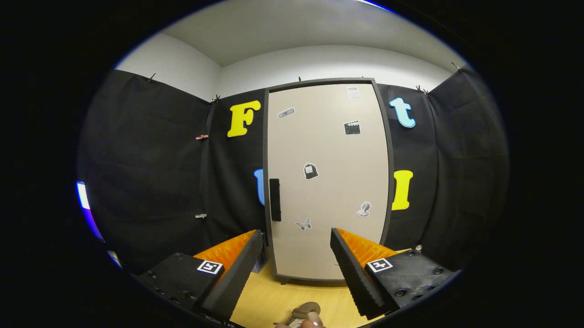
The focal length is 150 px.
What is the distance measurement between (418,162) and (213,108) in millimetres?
1683

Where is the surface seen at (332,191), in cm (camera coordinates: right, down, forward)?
(10.5, 6.8, 40.8)

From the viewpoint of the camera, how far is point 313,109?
0.430m

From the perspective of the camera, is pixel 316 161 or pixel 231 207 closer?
pixel 316 161

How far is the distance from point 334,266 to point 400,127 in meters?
1.025

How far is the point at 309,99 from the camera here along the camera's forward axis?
1.425 ft

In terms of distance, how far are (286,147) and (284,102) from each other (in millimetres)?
183

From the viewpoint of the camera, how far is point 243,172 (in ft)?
3.232

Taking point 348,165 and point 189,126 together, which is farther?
point 189,126

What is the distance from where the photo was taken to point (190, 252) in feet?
2.301

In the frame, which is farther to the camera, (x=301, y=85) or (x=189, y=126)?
(x=189, y=126)

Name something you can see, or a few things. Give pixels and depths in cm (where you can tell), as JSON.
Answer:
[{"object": "black vertical handle", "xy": [275, 199], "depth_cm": 45.5}, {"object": "shoe cabinet", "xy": [326, 178], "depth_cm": 41.4}, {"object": "brownish shoe", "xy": [306, 310]}]

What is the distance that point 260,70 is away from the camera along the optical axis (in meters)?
1.114

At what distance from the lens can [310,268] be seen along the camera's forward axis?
1.410 ft

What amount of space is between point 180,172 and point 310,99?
94.2 centimetres

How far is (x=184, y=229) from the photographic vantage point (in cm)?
73.1

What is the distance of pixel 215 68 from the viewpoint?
1.151 m

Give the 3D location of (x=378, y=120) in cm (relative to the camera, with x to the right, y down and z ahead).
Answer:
(24.2, -16.7, 36.7)
